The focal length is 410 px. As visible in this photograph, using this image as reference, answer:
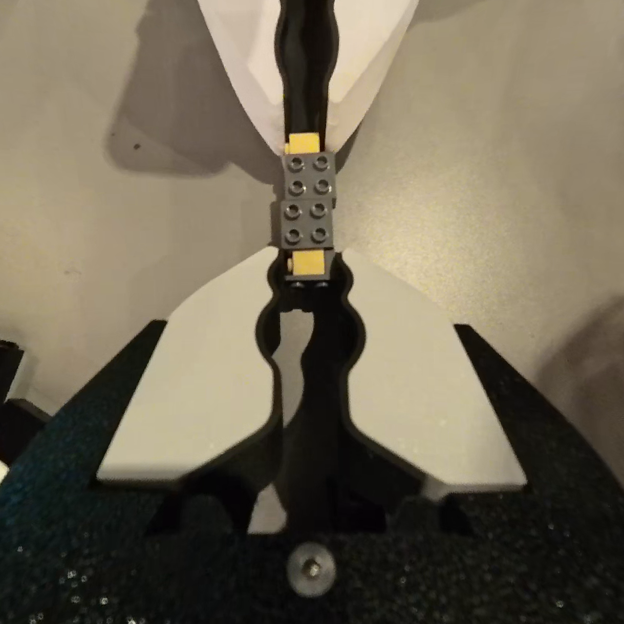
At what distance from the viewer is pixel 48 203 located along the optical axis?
14.7 centimetres

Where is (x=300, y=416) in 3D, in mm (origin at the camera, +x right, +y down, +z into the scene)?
(-4, 33, 136)

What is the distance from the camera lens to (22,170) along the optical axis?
14.9 centimetres

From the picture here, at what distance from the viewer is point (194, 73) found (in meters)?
0.160

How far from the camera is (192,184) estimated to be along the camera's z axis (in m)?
0.151

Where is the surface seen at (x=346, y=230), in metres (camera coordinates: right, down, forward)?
(0.012, -0.031, 0.149)

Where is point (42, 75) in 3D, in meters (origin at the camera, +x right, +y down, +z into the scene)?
(-0.109, -0.096, 0.157)

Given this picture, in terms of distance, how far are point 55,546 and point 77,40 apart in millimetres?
189

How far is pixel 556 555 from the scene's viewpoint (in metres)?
0.058

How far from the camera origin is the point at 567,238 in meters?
0.152

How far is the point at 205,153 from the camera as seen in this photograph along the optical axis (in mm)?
153

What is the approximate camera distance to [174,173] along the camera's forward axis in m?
0.151

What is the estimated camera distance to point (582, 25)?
17.2 centimetres

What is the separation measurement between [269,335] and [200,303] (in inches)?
0.72
